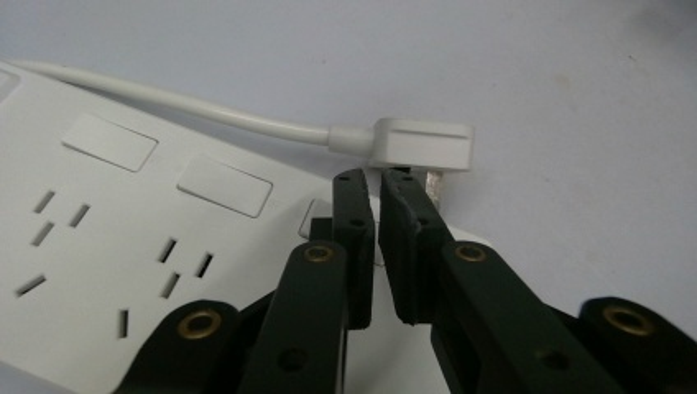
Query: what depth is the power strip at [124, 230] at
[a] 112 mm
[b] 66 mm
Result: [a]
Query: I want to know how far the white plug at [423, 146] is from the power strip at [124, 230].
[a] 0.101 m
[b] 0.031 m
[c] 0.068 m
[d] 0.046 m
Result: [a]
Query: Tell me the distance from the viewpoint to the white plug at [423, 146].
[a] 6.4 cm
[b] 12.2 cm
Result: [b]
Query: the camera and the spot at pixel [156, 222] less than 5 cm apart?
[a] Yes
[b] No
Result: [b]
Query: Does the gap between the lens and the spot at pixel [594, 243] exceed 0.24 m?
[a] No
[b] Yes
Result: [a]
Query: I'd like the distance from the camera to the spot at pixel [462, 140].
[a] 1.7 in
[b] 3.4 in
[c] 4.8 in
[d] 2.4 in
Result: [c]
